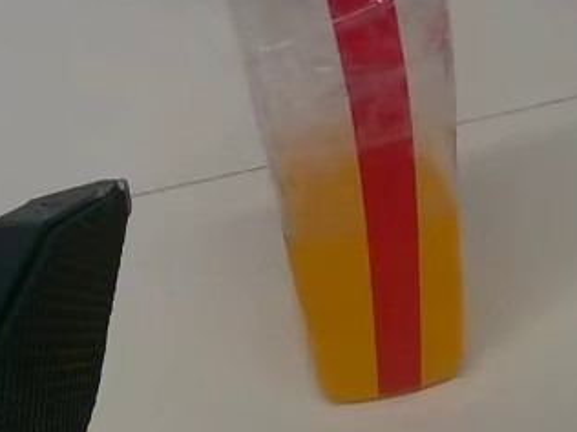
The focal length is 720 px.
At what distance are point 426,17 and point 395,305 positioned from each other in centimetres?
6.9

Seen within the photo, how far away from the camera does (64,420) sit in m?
0.079

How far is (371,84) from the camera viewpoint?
13.9 centimetres

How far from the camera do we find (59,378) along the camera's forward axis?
0.077 m

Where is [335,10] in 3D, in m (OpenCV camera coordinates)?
(0.009, -0.038, 0.130)

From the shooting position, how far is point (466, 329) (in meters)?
0.196

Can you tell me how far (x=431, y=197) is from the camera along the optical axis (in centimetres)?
15.5

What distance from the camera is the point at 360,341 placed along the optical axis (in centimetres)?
17.5

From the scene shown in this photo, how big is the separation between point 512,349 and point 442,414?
0.027m

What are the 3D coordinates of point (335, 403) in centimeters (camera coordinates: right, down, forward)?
(1.2, 4.7, 18.7)

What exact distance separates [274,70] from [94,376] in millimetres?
72

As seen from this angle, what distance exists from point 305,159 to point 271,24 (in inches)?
1.18

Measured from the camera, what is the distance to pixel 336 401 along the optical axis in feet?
0.615

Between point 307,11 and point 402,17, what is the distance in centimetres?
1.8

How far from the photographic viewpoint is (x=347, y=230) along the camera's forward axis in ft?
0.517

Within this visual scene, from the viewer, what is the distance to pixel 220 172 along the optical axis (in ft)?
0.887

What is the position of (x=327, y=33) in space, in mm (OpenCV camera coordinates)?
(7, -34, 132)
